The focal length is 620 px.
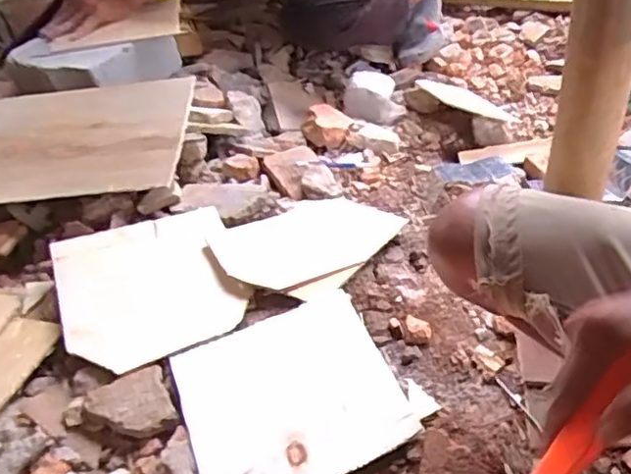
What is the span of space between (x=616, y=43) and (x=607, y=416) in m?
0.365

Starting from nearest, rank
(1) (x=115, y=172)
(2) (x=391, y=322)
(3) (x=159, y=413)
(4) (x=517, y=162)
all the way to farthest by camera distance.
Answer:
1. (3) (x=159, y=413)
2. (2) (x=391, y=322)
3. (1) (x=115, y=172)
4. (4) (x=517, y=162)

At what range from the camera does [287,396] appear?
0.699m

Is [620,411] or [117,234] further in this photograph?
[117,234]

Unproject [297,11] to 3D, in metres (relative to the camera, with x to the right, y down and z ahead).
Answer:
(-0.029, -0.429, 1.211)

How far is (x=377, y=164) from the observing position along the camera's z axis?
3.695 ft

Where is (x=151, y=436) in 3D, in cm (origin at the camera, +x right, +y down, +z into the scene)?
(-16.8, 21.0, 69.8)

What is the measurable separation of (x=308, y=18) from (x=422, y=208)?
18.12 inches

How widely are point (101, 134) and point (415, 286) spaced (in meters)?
0.539

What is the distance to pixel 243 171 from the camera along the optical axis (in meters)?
1.060

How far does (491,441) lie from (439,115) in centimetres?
77.7

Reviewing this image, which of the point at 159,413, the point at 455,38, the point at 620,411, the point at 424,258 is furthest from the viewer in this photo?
the point at 455,38

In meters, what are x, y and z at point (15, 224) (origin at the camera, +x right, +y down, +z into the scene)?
(-0.448, -0.019, 1.050)

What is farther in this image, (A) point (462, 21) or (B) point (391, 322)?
(A) point (462, 21)

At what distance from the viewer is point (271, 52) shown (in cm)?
149.0

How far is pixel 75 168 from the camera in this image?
993mm

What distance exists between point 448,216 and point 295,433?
0.927ft

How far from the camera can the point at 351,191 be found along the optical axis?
1.044m

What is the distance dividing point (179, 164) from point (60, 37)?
0.354 meters

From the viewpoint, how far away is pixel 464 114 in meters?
1.262

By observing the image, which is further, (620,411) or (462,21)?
(462,21)

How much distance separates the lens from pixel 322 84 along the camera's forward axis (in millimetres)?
1339

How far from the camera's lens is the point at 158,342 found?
773 mm
